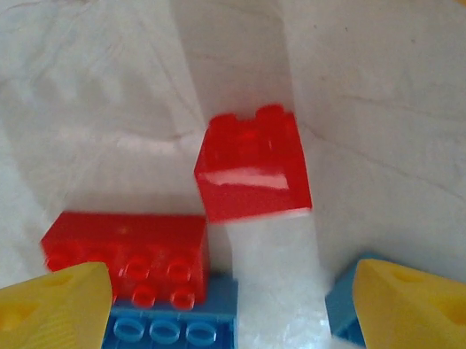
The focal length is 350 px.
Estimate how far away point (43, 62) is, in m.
0.119
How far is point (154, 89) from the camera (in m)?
0.121
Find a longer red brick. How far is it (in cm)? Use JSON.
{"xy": [128, 254], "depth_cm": 13.2}
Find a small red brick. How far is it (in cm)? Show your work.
Pixel: (252, 166)
Edge pixels: (194, 173), (303, 155)
Size in pixels = √((303 - 194)² + (173 - 155)²) = 110 px
Real size ≈ 3.1 cm
Distance from the camera = focal length × real size / size in pixels = 350 × 3.1 / 110 = 9.9 cm
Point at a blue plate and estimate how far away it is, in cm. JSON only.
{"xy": [173, 327], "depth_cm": 14.5}
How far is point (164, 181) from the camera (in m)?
0.139
